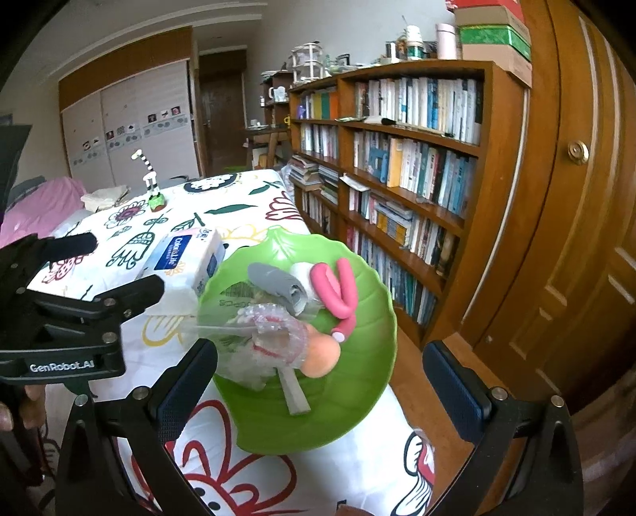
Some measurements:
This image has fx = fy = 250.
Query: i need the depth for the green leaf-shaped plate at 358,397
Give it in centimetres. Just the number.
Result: 15.5
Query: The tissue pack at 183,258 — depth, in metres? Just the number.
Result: 0.254
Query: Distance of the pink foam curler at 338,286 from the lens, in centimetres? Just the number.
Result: 22.9
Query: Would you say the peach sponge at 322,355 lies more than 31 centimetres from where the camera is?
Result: no
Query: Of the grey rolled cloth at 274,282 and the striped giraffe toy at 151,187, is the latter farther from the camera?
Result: yes
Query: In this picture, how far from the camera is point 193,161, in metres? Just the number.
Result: 3.074
